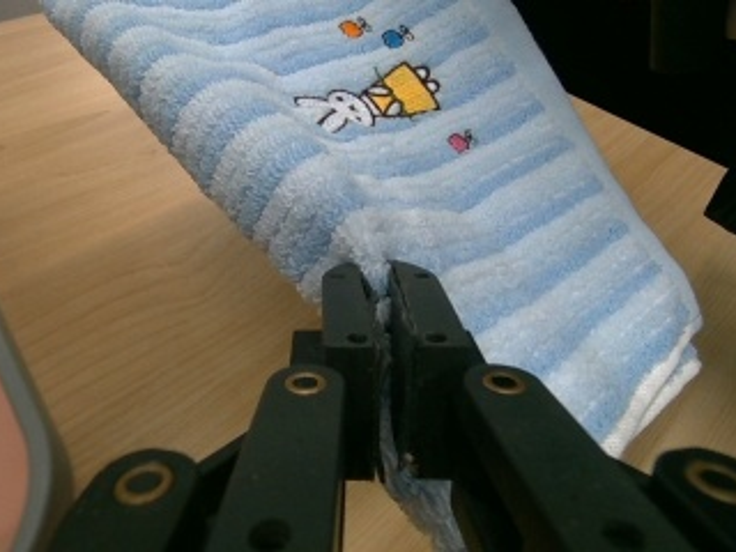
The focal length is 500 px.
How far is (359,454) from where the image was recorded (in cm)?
8.1

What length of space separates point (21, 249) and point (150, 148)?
0.348ft

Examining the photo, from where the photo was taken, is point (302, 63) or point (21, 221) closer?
point (302, 63)

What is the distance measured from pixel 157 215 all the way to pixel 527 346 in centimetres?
21.9

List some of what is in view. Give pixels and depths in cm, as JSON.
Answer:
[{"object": "cloth", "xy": [481, 194], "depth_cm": 17.0}]

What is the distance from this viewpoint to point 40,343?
0.22m

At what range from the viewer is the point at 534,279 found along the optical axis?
0.17 metres

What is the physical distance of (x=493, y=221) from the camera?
16.8 cm

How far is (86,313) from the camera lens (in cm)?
22.9

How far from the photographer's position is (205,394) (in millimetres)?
212

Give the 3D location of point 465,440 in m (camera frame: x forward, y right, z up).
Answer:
(0.076, 0.014, -0.025)

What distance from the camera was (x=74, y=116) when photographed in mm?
332

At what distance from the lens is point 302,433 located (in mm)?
60

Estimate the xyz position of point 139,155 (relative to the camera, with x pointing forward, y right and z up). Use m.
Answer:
(0.312, -0.149, 0.078)

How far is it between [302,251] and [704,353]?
0.23 m

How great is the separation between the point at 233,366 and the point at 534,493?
0.19 m

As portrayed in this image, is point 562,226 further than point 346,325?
Yes

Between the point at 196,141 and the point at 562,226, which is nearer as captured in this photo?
the point at 196,141
